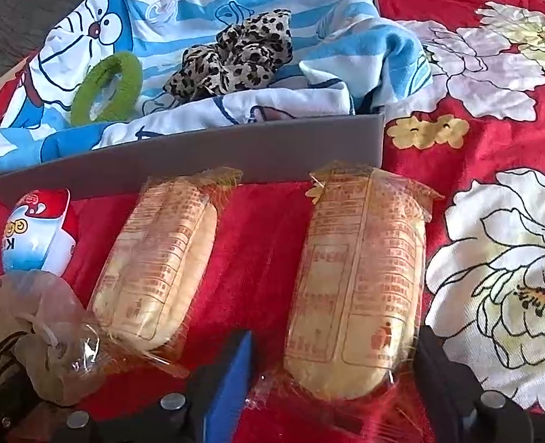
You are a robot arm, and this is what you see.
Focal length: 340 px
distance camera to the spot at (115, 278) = 12.8 centimetres
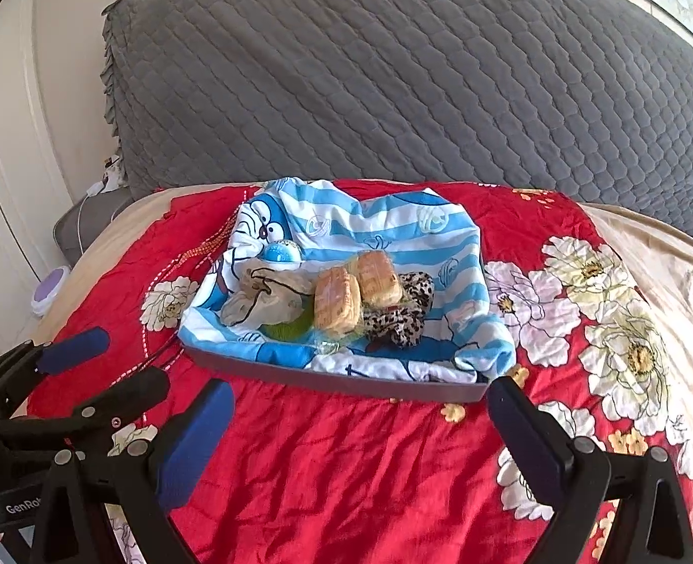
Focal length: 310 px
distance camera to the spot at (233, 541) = 17.2 centimetres
